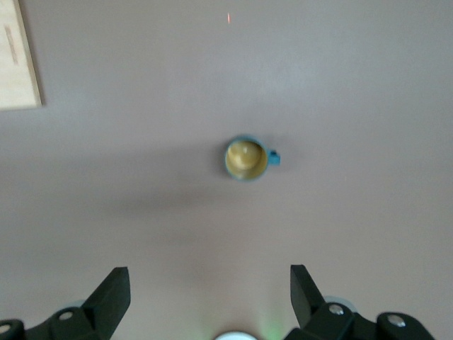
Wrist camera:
Work out how the tool tip must move in its own frame to touch the cup located at [248, 157].
a: 6 centimeters to the right, 4 centimeters up, 43 centimeters forward
b: 6 centimeters to the right, 4 centimeters down, 43 centimeters forward
c: 6 centimeters to the left, 4 centimeters down, 43 centimeters forward
d: 6 centimeters to the left, 4 centimeters up, 43 centimeters forward

a

